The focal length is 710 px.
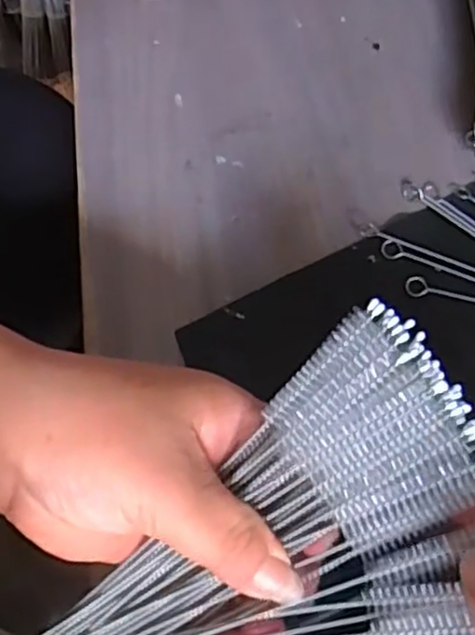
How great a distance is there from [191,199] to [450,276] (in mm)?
144

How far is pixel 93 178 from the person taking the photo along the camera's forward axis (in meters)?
0.390

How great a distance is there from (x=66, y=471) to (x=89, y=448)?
10 millimetres

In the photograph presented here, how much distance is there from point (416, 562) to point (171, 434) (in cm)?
8.8

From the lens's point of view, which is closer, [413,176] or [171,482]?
[171,482]

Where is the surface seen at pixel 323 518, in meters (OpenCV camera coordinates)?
(0.029, 0.067, 0.242)

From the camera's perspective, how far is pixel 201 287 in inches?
14.11

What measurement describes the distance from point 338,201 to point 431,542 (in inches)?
8.18

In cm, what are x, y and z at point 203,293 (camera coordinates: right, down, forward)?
(-1.7, -1.2, 35.7)

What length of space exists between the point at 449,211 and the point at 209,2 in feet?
0.708

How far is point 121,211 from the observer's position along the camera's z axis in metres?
0.381

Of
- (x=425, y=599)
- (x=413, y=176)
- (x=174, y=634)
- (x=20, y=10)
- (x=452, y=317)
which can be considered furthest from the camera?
(x=20, y=10)

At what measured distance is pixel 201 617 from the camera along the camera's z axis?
258mm

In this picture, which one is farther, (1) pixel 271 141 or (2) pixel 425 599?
(1) pixel 271 141

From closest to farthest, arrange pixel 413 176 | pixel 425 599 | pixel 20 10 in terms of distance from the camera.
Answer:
1. pixel 425 599
2. pixel 413 176
3. pixel 20 10

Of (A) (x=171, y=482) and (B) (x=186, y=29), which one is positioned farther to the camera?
(B) (x=186, y=29)

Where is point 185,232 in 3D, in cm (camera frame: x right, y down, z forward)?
(-2.8, -4.5, 37.6)

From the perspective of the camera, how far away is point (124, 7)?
1.486ft

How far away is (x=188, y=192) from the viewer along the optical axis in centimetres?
38.9

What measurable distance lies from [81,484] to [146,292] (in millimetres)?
143

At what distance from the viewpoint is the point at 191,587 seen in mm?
261

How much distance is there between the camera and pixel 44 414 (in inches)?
9.12

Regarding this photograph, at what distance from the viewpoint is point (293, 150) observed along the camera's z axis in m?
0.403
